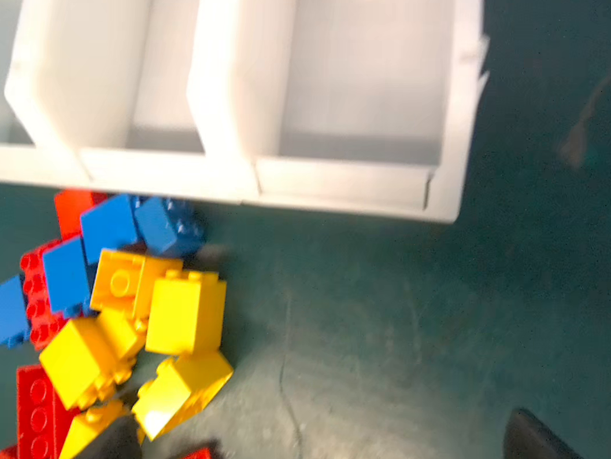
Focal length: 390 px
Which way must the yellow brick near <189, 295> move to reach the blue lego near <4, 298>, left or right?
Left
Does 0.09 meters of forward motion undershoot the blue lego near <4, 298>, in terms of where the gripper's fingertips end up?
Yes
